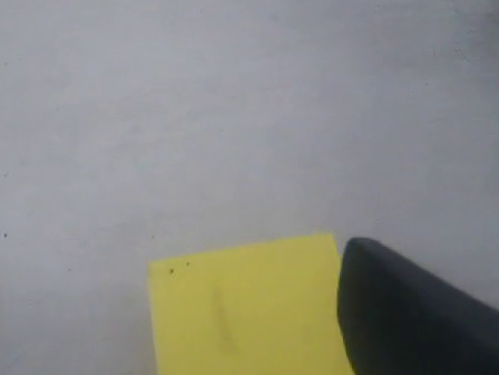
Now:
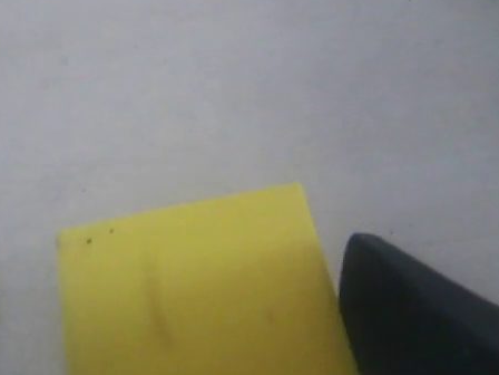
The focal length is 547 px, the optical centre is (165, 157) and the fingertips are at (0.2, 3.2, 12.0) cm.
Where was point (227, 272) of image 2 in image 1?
[276, 299]
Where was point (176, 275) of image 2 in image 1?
[238, 299]
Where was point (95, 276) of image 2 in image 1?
[177, 297]
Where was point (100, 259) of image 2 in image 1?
[180, 285]
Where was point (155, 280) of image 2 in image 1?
[222, 303]
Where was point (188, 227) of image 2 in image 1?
[246, 263]
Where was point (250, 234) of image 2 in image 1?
[293, 271]
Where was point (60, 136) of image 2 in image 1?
[136, 191]
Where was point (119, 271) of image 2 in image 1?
[195, 295]
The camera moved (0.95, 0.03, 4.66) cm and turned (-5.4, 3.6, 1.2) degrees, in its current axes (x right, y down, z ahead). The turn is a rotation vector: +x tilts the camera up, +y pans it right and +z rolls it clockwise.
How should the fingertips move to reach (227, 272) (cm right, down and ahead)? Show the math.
Same point in image 1: (276, 299)
Lens distortion: small
With the camera's turn undone = (276, 299) rotated by (5.4, -3.6, -1.2) degrees = (241, 242)
Parallax in y = 242 - 272 = -30 px
Pixels from centre = 242 - 157 = 85 px
Depth = (focal length * move down - pixels from centre * move ahead) / parallax = (547 * 0.03 - 85 * 4.66) / (-30) = (16.41 - 396.1) / (-30) = -379.69 / (-30) = 12.7 cm
Right of the camera = (x - centre x) * depth / focal length = (227 - 165) * 12.7 / 547 = 1.4 cm
Down from the camera = (y - centre y) * depth / focal length = (272 - 157) * 12.7 / 547 = 2.7 cm
Offset = (right, down, depth) - fingertips = (1.4, 2.7, 12.7) - (0.2, 3.2, 12.0) = (1.2, -0.5, 0.7) cm
Between the fingers? maybe
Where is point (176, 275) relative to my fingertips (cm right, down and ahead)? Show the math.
Same point in image 1: (238, 299)
Lens distortion: small
With the camera's turn undone = (238, 299) rotated by (5.4, -3.6, -1.2) degrees = (205, 243)
Parallax in y = 243 - 275 = -32 px
Pixels from centre = 243 - 157 = 86 px
Depth = (focal length * move down - pixels from centre * move ahead) / parallax = (547 * 0.03 - 86 * 4.66) / (-32) = (16.41 - 400.76) / (-32) = -384.35 / (-32) = 12.0 cm
Right of the camera = (x - centre x) * depth / focal length = (176 - 165) * 12.0 / 547 = 0.2 cm
Down from the camera = (y - centre y) * depth / focal length = (275 - 157) * 12.0 / 547 = 2.6 cm
Offset = (right, down, depth) - fingertips = (0.2, 2.6, 12.0) - (0.2, 3.2, 12.0) = (0.0, -0.6, 0.0) cm
Between the fingers? yes
